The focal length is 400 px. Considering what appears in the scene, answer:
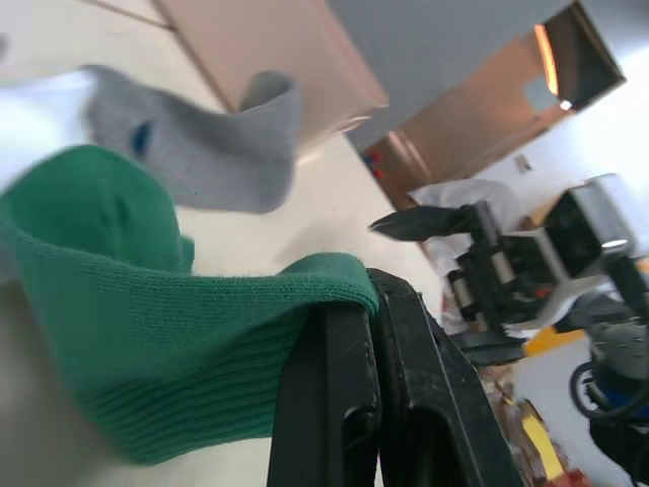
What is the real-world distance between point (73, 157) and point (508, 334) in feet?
0.73

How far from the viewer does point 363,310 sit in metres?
0.07

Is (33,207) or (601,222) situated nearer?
(33,207)

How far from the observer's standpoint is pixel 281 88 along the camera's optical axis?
0.26m

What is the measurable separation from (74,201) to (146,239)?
2.5cm

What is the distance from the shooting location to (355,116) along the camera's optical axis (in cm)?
33.6

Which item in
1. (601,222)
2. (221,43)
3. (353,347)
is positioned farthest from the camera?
(221,43)

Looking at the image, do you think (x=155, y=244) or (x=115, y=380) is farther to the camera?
(x=155, y=244)

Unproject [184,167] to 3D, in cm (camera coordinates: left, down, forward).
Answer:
(7.6, -4.0, 21.6)

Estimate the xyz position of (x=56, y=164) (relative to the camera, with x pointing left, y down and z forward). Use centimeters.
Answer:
(8.3, -2.4, 12.3)

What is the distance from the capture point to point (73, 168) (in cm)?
12.6

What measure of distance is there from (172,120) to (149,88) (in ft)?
0.07

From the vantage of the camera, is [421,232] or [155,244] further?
[421,232]

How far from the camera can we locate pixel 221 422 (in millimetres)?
98

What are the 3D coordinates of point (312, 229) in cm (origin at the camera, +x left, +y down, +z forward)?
(0.9, -0.9, 31.7)

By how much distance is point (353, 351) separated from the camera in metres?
0.06

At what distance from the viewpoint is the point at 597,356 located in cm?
31.3

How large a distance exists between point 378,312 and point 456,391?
0.02 metres

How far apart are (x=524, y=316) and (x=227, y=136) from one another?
21.2 cm

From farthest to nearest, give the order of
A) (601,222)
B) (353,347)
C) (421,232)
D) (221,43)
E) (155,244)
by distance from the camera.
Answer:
1. (221,43)
2. (421,232)
3. (601,222)
4. (155,244)
5. (353,347)

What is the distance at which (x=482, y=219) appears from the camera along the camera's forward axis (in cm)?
25.1

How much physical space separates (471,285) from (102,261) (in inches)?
8.84

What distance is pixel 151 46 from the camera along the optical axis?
0.27 meters
